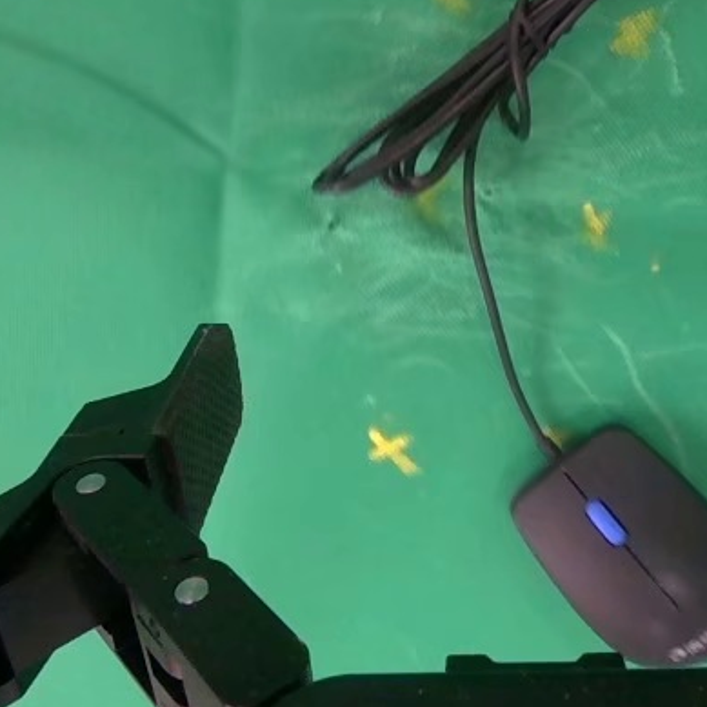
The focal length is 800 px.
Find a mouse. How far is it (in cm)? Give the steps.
Location: (642, 555)
Endpoints: (575, 610), (704, 498)
Apparent span = √((704 - 575)² + (610 - 498)²) = 171 px
Real span ≈ 6.3 cm
Depth = focal length · real span / apparent span = 800 · 6.3 / 171 = 29.5 cm
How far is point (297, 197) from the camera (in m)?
0.236
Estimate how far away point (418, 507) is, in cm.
28.2
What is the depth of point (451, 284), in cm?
25.4
